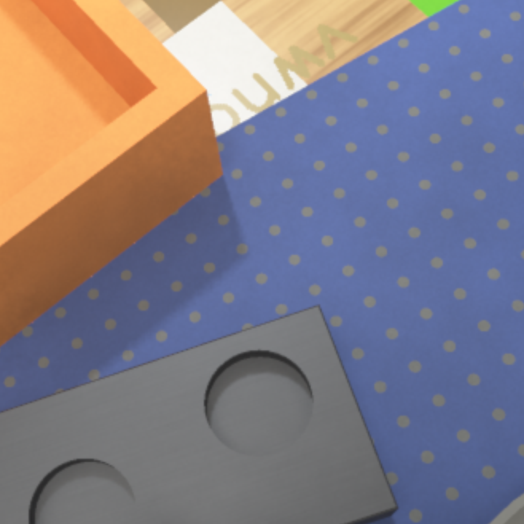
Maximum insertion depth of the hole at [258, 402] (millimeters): 6
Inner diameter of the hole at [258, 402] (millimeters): 24
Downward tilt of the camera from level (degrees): 67
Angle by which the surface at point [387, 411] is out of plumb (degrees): 90
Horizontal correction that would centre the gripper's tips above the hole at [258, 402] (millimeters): 39
